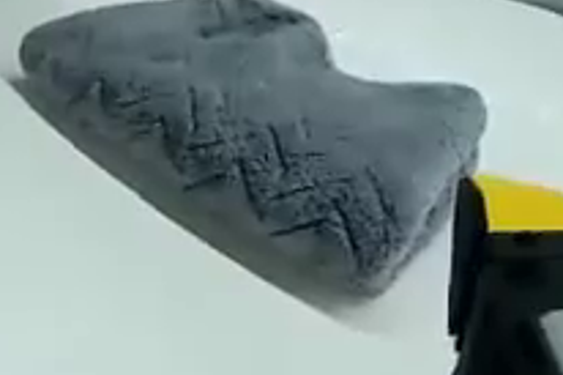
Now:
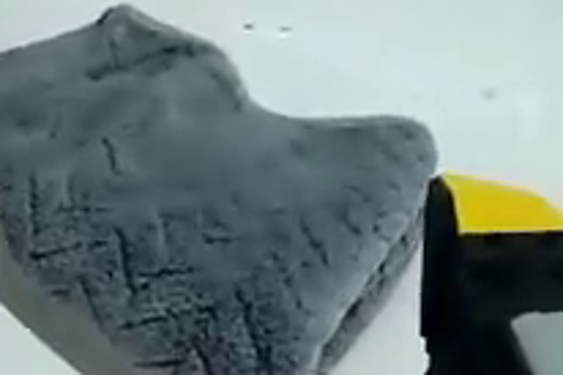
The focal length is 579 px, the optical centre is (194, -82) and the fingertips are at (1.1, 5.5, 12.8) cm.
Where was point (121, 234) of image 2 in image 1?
[272, 128]
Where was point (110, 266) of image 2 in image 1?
[265, 151]
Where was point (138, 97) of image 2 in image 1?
[251, 48]
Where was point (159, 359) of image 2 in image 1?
[304, 221]
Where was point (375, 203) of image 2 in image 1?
[452, 130]
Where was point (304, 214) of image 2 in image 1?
[402, 131]
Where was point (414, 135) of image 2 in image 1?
[474, 96]
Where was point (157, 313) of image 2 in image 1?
[304, 183]
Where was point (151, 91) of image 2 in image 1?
[263, 44]
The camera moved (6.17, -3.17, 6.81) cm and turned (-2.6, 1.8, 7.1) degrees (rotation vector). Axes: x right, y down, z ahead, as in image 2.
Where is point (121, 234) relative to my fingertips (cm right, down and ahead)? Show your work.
Match in image 1: (272, 128)
Lens distortion: too large to triangulate
Estimated depth: about 17.7 cm
Right of the camera: about -2.5 cm
Down from the camera: about 10.9 cm
Offset = (right, down, depth) - fingertips = (-2.5, 10.9, 17.7) - (1.1, 5.5, 12.8) = (-3.6, 5.4, 4.9) cm
Would the fingertips close on that exact spot? no
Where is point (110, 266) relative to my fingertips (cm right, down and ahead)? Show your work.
Match in image 1: (265, 151)
Lens distortion: too large to triangulate
Estimated depth: about 16.6 cm
Right of the camera: about -2.8 cm
Down from the camera: about 11.6 cm
Offset = (right, down, depth) - fingertips = (-2.8, 11.6, 16.6) - (1.1, 5.5, 12.8) = (-3.9, 6.1, 3.8) cm
Would the fingertips close on that exact spot? no
